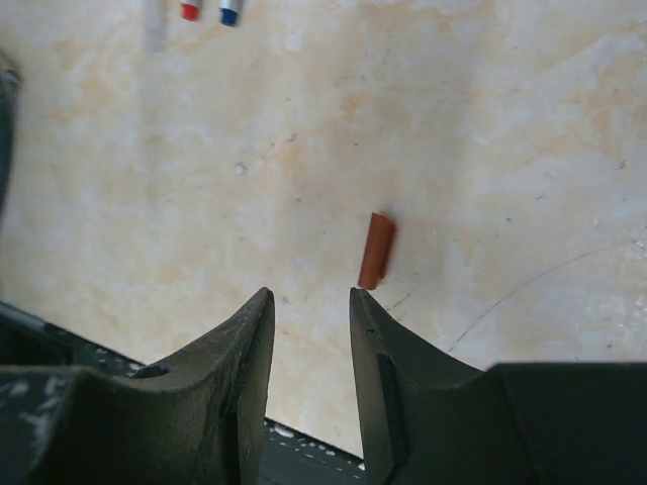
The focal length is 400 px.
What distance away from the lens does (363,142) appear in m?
0.221

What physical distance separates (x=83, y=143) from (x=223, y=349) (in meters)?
0.314

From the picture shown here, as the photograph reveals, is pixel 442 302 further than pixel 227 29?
No

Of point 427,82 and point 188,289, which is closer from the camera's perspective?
point 427,82

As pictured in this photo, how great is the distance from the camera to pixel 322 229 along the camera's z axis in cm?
23.7

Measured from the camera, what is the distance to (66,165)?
13.31 inches

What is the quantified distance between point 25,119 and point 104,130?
4.29 inches

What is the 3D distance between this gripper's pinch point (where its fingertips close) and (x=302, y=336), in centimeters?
10.9

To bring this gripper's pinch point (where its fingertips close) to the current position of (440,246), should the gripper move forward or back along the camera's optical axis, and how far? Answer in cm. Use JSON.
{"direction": "forward", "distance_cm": 5.9}

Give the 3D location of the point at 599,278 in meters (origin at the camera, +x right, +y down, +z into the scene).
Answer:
(0.126, 0.015, 0.178)

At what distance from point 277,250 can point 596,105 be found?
0.596ft

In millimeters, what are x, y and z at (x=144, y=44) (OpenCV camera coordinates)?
(-130, -146, 285)

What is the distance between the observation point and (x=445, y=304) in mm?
210

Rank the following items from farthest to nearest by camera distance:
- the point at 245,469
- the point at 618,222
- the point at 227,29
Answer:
the point at 227,29 > the point at 618,222 > the point at 245,469

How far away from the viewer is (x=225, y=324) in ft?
0.354

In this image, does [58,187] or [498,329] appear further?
[58,187]

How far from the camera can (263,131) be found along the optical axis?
0.248 meters

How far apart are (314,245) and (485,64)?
0.131 metres

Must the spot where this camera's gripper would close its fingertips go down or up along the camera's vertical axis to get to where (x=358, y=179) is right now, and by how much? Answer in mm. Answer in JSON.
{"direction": "up", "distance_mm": 58}

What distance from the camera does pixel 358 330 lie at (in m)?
0.117

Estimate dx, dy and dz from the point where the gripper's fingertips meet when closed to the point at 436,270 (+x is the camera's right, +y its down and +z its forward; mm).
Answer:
(64, -7, 61)

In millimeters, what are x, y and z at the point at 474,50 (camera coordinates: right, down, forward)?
(74, -96, 192)

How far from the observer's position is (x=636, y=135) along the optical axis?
0.550 feet

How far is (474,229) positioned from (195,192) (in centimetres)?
18.6

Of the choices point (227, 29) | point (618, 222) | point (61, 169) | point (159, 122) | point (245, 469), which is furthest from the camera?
point (61, 169)

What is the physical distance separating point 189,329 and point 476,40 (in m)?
0.259

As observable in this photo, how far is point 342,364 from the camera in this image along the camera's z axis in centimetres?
24.1
